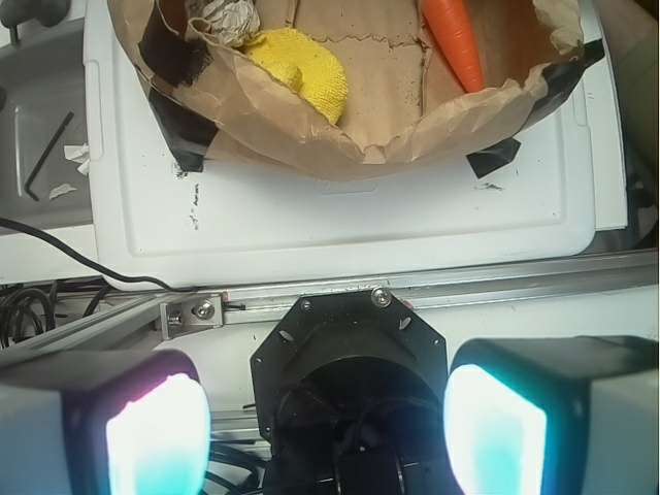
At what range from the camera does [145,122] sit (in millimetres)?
281

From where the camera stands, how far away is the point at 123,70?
0.282m

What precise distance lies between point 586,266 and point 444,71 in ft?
0.649

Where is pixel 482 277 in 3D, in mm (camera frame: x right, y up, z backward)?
(138, -21, -276)

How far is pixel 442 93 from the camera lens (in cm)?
25.4

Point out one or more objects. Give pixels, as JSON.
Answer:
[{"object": "metal rail", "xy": [495, 284]}, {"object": "white tray", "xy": [340, 221]}, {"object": "cloth", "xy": [299, 66]}, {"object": "carrot", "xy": [456, 42]}, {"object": "cable", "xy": [72, 253]}]

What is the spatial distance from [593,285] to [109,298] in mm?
413

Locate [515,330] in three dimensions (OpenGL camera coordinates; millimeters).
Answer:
(168, -65, -275)

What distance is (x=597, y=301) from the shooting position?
27.3 centimetres

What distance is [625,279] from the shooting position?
0.267 metres

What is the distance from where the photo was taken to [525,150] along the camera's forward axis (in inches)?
10.63

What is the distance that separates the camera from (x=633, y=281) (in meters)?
0.267

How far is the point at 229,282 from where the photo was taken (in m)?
0.278
